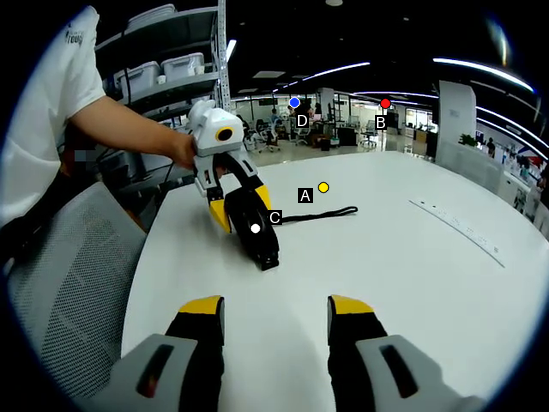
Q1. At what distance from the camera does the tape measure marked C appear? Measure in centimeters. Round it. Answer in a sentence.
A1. The distance from the camera to the tape measure marked C is 22 cm.

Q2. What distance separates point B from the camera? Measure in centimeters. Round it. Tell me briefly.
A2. Point B appears at a camera distance of 467 cm.

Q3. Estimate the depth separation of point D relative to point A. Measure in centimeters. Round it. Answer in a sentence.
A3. The distance from the camera to point D exceeds that to point A by 471 cm.

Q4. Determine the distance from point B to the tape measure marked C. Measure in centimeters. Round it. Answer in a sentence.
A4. Going straight from point B to the tape measure marked C covers 697 cm.

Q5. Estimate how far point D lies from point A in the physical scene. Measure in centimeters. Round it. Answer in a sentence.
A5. Taking depth into account, point A and point D are 588 cm apart.

